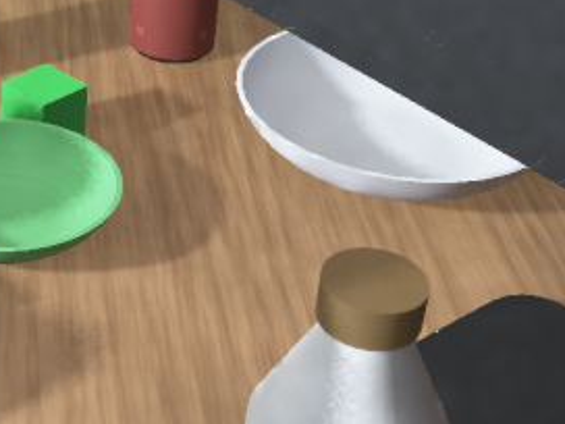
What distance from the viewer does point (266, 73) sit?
0.803m

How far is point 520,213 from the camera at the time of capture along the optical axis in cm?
75.8

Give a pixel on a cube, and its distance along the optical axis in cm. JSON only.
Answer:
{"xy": [46, 98], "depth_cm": 73.9}

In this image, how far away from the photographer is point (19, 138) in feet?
2.392

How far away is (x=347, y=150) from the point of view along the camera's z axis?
783 mm

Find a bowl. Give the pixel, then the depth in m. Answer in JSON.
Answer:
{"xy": [19, 186], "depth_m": 0.719}
